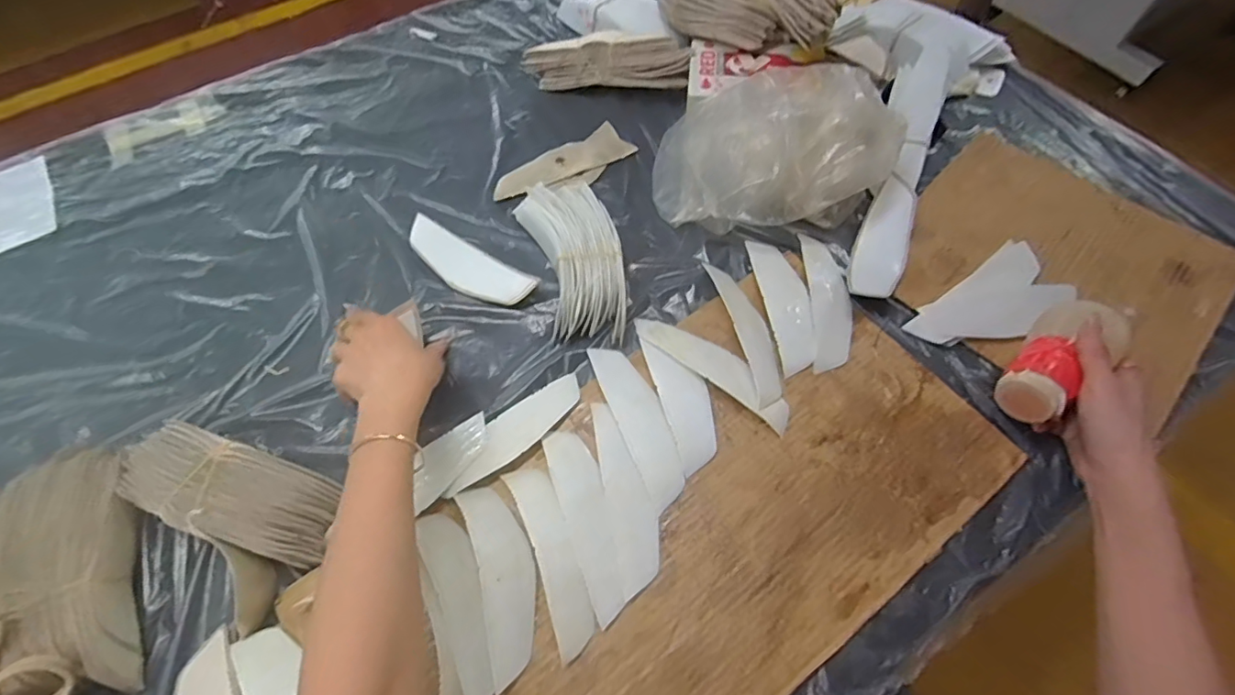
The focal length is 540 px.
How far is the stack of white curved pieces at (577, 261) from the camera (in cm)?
55.5
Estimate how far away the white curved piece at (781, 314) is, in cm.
55.0
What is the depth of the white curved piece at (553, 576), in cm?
43.3
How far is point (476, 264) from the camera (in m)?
0.57
